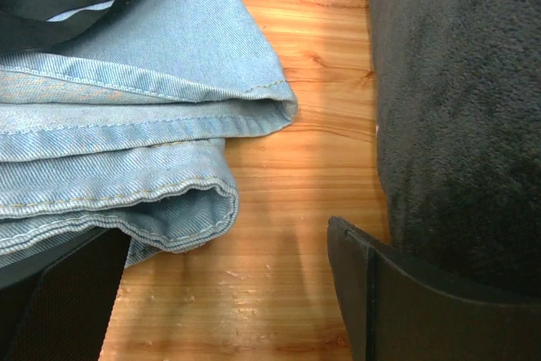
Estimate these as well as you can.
fingertips to the grey-blue cloth near (60, 138): 7.4 centimetres
